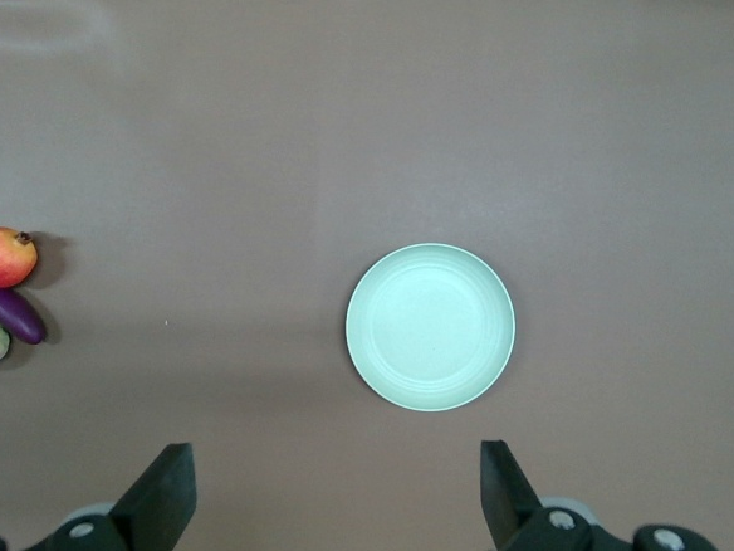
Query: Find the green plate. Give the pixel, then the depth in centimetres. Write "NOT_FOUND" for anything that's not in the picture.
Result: (x=430, y=327), 66 centimeters
